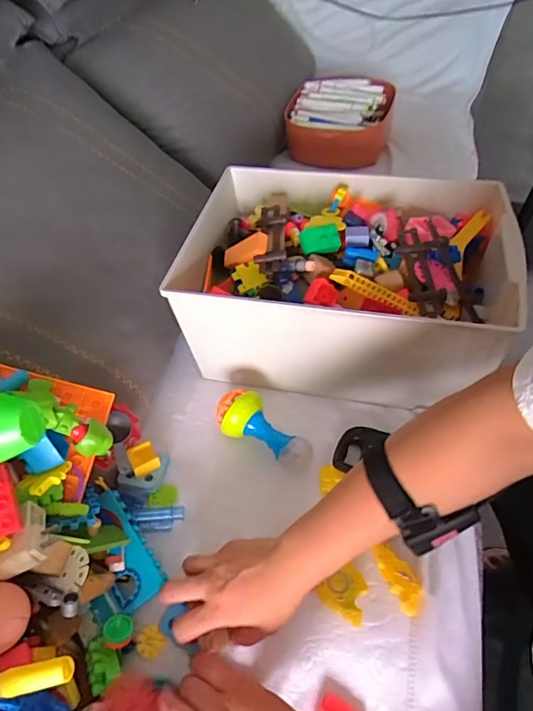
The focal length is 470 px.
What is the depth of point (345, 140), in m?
1.015
